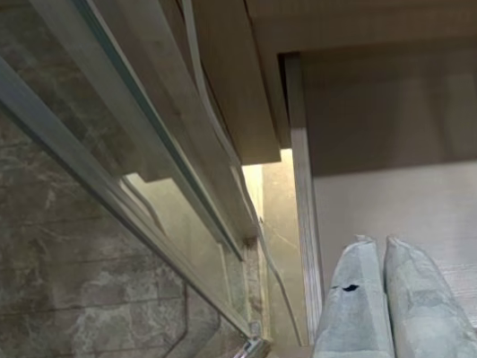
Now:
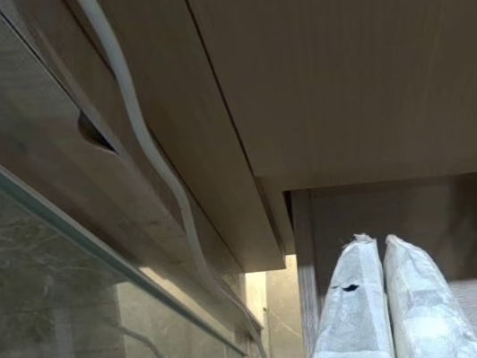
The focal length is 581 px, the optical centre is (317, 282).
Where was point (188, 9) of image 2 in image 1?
out of view
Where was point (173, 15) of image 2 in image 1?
out of view
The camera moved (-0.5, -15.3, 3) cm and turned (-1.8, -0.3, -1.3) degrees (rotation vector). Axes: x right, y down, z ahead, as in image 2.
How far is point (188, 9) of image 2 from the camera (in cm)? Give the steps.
In image 1: out of view, so can't triangulate
Depth ≈ 25.5 cm
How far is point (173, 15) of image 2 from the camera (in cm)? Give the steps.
In image 1: out of view, so can't triangulate
Depth ≈ 25.7 cm
